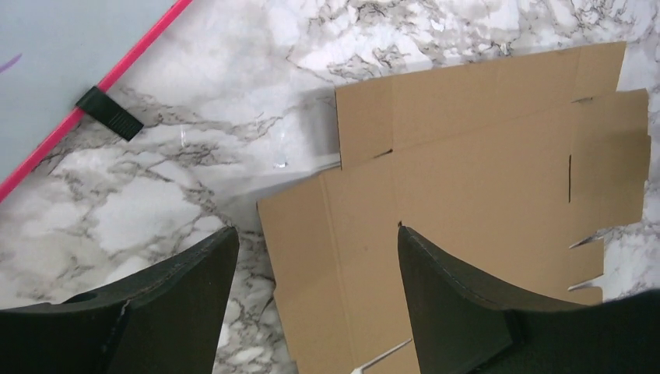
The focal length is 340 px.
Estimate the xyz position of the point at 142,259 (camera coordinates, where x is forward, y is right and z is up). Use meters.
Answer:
(0.208, -0.118, -0.042)

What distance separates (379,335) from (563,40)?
1.202ft

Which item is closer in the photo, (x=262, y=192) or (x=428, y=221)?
(x=262, y=192)

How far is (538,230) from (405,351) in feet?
0.700

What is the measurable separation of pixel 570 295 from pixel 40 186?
1.832 feet

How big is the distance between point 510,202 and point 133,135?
0.352 metres

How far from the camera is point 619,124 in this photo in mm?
431

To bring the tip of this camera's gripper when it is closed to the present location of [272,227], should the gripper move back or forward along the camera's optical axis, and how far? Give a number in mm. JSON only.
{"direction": "forward", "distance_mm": 71}

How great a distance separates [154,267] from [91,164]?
0.426 feet

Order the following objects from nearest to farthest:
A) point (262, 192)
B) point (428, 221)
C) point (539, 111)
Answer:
point (262, 192), point (428, 221), point (539, 111)

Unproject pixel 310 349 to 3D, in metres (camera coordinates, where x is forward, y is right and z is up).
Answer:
(0.255, -0.018, -0.121)

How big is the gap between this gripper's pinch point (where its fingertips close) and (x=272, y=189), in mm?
99

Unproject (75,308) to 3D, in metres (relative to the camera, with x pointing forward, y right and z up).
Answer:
(0.062, -0.048, -0.022)

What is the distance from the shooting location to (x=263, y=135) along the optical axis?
0.231m

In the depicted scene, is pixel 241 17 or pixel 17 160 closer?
pixel 17 160

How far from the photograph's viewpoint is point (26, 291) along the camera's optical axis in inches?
7.25

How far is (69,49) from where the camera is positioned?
14.4 centimetres

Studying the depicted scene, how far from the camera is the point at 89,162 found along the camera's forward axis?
0.188m

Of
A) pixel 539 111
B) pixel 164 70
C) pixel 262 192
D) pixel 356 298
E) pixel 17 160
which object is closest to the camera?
pixel 17 160

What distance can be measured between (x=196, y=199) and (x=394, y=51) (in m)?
0.188

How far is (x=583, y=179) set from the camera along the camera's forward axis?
0.418 meters

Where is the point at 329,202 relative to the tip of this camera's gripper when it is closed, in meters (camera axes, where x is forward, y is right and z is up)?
(0.104, 0.005, 0.010)

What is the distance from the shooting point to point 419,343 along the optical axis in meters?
0.115

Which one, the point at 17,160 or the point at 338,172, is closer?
the point at 17,160

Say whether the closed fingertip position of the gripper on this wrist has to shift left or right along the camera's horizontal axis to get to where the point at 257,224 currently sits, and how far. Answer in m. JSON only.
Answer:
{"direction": "left", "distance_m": 0.046}

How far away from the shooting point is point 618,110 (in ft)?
1.386

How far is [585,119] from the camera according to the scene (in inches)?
15.76
